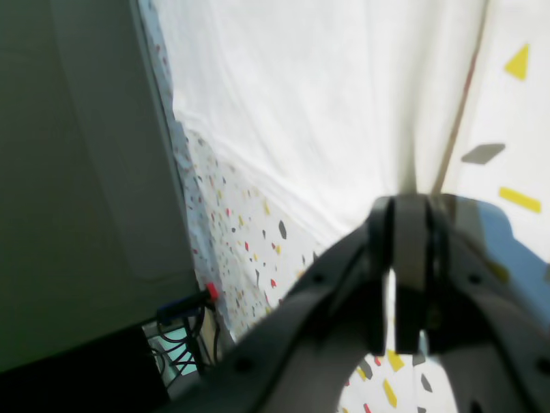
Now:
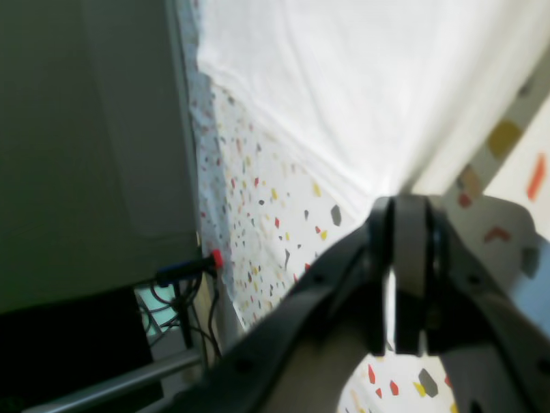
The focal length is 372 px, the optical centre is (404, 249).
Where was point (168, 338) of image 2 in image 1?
[184, 377]
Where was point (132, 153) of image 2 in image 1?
[126, 202]
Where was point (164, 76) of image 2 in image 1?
[148, 127]
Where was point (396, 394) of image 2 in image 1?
hidden
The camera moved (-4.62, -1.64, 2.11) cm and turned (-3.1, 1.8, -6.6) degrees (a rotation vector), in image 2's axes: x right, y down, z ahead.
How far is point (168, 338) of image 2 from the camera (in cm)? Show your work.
Match in image 1: (184, 377)
Lens distortion: small
Without the rotation = (184, 377) rotated by (3.1, -1.8, 6.6) degrees = (159, 330)
Shift in x = 159 - 168 = -9 px, too small to triangulate
Estimated depth: about 117.6 cm
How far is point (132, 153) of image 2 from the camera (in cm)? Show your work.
Match in image 1: (126, 202)
Lens distortion: small
Without the rotation = (126, 202) rotated by (3.1, -1.8, 6.6) degrees = (113, 146)
Shift in x = 113 - 132 = -19 px
Pixels from centre = 113 - 404 = -291 px
Depth = (focal length * move right - pixels from centre * move ahead) / shift = (372 * (-4.62) - (-291) * 2.11) / (-19) = (-1718.64 - (-614.01)) / (-19) = -1104.63 / (-19) = 58.1 cm
